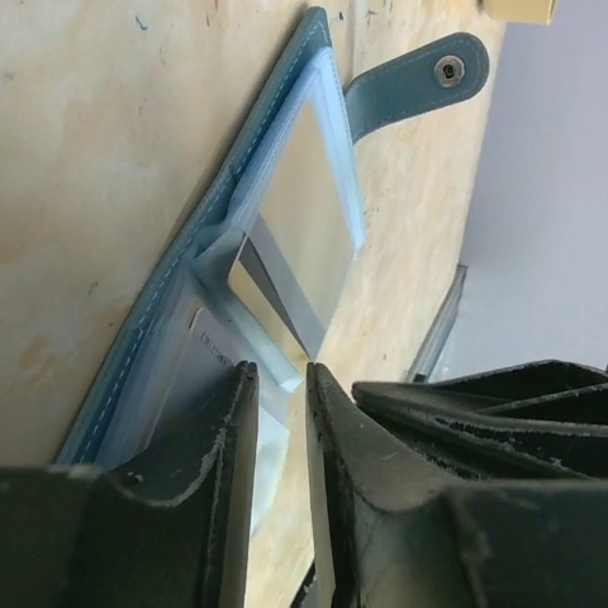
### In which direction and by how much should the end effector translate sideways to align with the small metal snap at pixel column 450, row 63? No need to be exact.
Right 0.06 m

